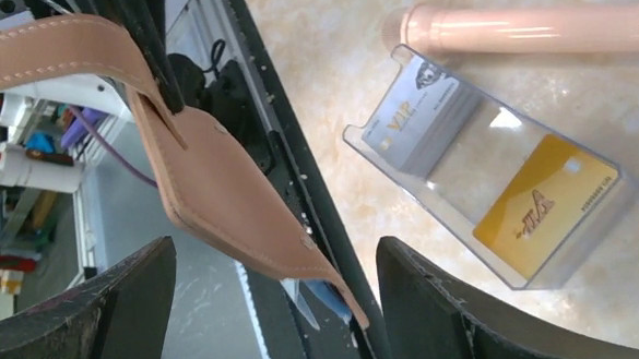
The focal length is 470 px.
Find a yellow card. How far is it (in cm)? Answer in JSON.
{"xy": [563, 180], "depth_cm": 29.7}
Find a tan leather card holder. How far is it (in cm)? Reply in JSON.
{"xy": [222, 202], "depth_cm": 13.8}
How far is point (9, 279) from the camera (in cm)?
388.7
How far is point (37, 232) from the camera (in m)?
3.747
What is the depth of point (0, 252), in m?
3.635
